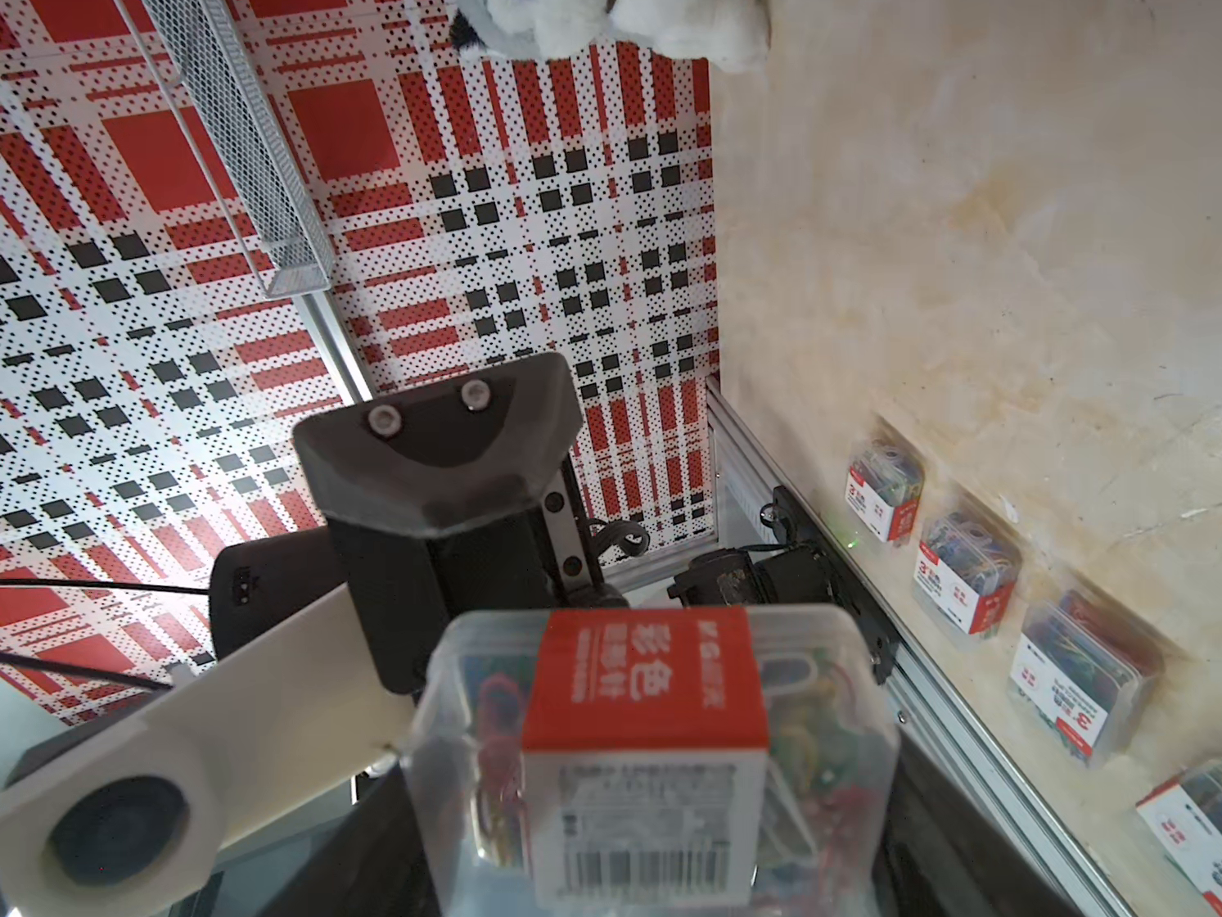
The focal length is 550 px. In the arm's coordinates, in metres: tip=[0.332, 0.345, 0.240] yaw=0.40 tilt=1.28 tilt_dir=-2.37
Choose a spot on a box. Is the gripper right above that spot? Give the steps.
Box: pixel (1076, 677)
Going straight down, the gripper lands: right of the picture
Error right in the picture ≈ -0.017 m
Error up in the picture ≈ -0.150 m
Picture right, in the arm's axes = (cos(yaw), sin(yaw)) = (cos(0.40), sin(0.40)) = (0.921, 0.389)
Picture up, in the arm's axes = (-sin(yaw), cos(yaw)) = (-0.389, 0.921)
Move = error right * picture right + error up * picture up = -0.017 * (0.921, 0.389) + (-0.150) * (-0.389, 0.921) = (0.043, -0.145) m
Goal = tip + move = (0.332, 0.345) + (0.043, -0.145) = (0.375, 0.200) m
Distance to move = sqrt(0.043^2 + (-0.145)^2) = 0.151 m
Lined up (within 0.02 m)? 0.151 >= 0.02, so no
